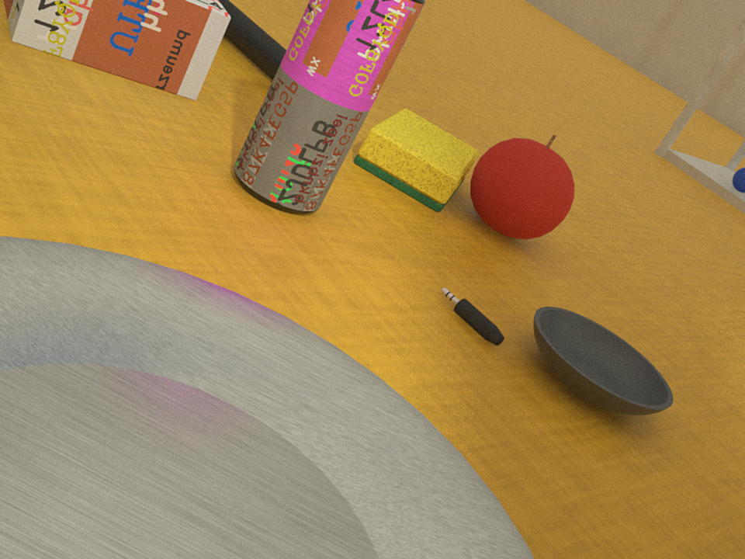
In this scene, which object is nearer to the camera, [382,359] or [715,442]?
[382,359]

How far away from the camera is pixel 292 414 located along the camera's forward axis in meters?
0.308

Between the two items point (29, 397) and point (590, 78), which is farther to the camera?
point (590, 78)

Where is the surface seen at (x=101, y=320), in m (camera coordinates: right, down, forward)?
(-0.092, 0.014, 0.296)

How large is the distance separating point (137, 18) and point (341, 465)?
1.089 ft

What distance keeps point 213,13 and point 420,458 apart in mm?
333

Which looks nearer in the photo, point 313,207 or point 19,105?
point 19,105

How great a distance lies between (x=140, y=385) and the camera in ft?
0.939

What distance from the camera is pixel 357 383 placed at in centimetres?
33.2

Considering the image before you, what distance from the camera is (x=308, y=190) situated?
0.468 metres

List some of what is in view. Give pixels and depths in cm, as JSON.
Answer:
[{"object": "bowl", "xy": [599, 363], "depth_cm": 49.5}]

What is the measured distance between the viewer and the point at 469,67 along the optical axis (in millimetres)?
1221

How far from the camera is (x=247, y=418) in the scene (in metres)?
0.299

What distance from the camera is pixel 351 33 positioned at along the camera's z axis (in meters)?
0.428

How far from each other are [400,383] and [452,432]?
32 mm

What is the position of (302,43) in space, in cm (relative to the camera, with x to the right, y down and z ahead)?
(-3.5, -11.9, 44.0)

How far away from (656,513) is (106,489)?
0.831 feet

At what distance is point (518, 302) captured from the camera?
53.0 cm
